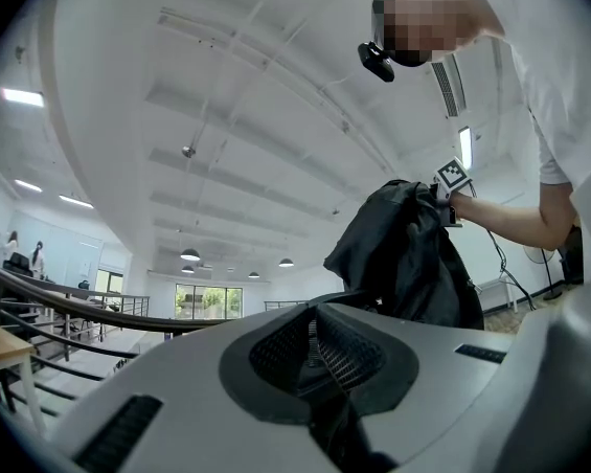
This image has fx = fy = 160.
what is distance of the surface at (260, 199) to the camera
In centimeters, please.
417.6 cm
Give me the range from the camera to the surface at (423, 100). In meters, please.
1.441 m
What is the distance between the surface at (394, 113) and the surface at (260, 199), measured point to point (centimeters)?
355.5 cm
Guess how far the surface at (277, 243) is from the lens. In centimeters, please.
667.2 cm
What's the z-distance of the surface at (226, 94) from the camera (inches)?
65.4 in
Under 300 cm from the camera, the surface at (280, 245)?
no
